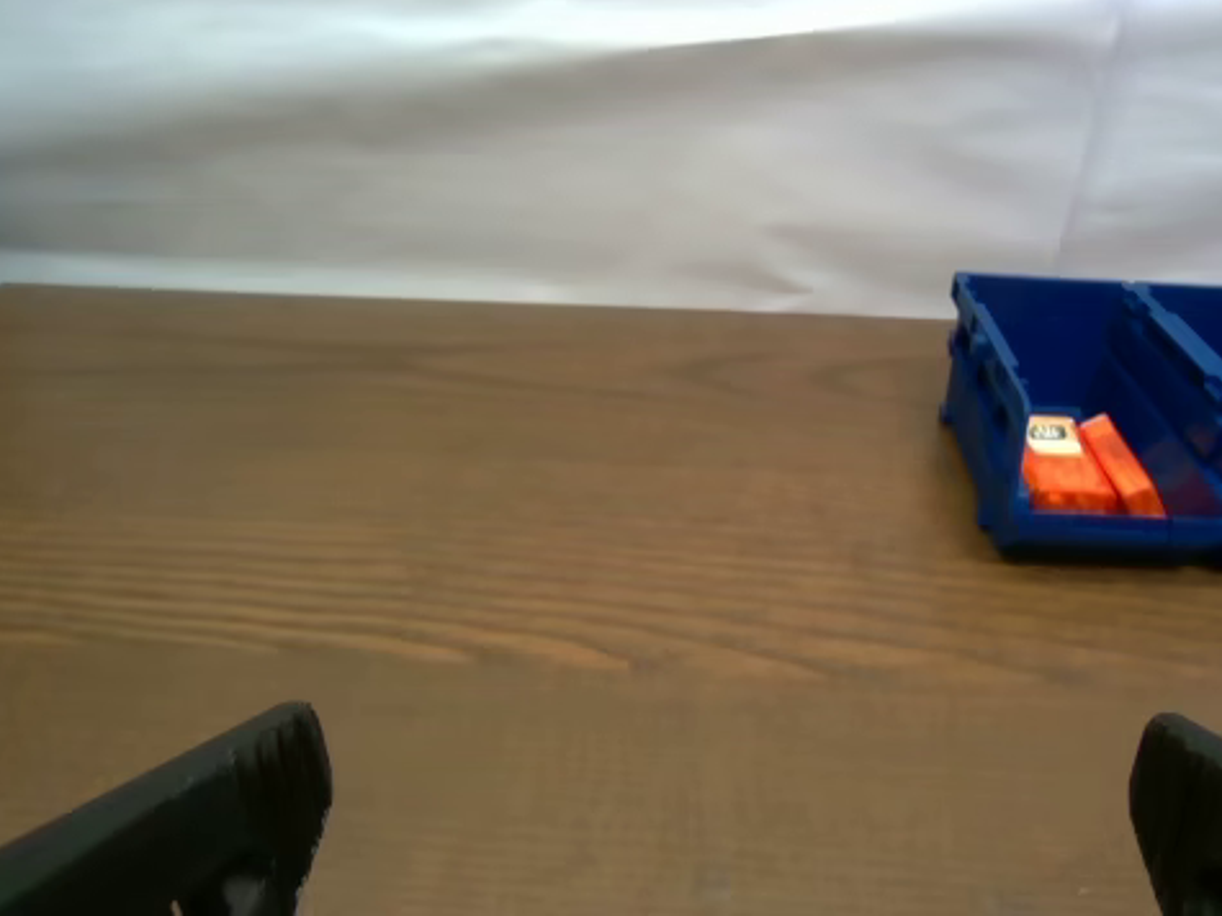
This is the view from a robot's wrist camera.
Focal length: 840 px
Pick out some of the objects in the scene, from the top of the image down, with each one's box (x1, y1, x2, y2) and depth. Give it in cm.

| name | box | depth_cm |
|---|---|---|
| orange box | [1078, 414, 1165, 517] | 37.7 |
| orange box | [1021, 414, 1122, 515] | 38.2 |

